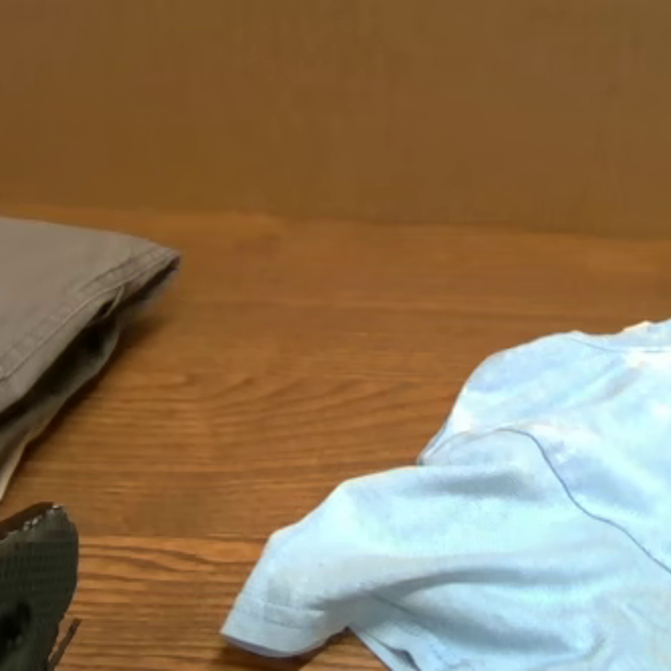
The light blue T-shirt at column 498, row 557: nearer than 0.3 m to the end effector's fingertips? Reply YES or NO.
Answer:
YES
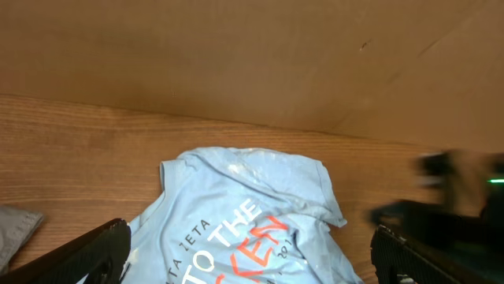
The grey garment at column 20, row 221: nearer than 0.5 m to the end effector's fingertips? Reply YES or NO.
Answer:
YES
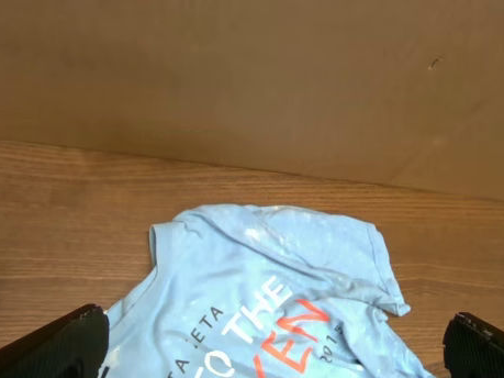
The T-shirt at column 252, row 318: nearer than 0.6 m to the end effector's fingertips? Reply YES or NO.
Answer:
YES
